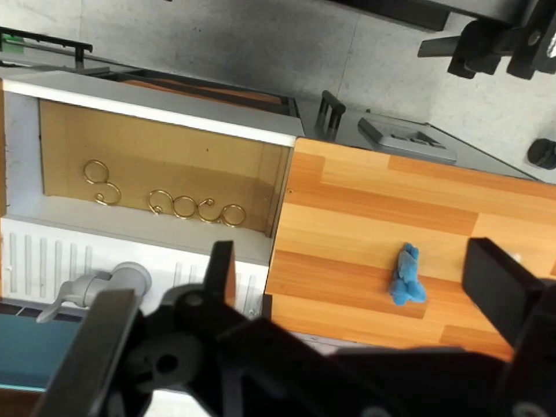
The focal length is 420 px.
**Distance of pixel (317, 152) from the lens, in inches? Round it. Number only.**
18

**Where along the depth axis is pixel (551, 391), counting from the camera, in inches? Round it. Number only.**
3

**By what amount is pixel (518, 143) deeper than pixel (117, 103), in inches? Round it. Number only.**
22

